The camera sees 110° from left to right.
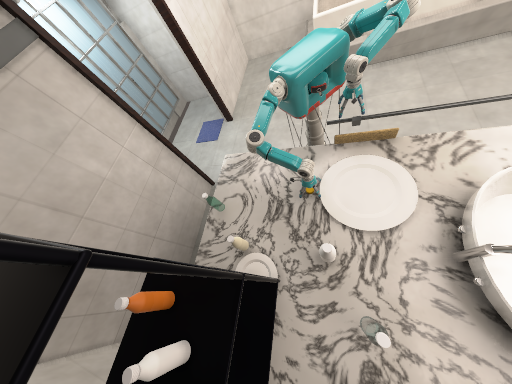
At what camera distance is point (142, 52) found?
2.87m

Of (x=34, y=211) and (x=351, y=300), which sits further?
(x=34, y=211)

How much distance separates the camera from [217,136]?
301.4 cm

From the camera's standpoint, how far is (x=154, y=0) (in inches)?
70.50

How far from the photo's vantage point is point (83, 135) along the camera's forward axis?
1.24 metres

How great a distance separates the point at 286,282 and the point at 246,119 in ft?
8.77

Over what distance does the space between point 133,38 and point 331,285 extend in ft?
13.77

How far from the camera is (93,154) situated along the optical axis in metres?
1.29

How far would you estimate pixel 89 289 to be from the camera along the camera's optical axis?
1258 millimetres

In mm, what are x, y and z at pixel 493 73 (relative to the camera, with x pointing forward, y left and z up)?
(1895, -2501, 1248)

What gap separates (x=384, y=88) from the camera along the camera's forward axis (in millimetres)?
2290

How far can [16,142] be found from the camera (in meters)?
0.97

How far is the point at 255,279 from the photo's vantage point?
593mm

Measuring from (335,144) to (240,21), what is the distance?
3.57m

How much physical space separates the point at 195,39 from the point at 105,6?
1.35m

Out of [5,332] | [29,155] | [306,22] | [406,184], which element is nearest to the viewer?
[5,332]

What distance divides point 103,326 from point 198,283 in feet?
4.70

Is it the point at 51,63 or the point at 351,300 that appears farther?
the point at 51,63

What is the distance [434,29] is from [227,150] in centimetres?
291.5

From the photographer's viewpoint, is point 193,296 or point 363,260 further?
point 363,260

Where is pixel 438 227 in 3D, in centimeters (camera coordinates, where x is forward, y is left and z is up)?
(77.4, -78.5, -15.3)

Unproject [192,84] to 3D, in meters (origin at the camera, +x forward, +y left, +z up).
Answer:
(3.524, 1.244, 2.106)

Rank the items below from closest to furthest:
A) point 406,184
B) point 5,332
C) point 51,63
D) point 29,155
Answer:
point 5,332, point 406,184, point 29,155, point 51,63
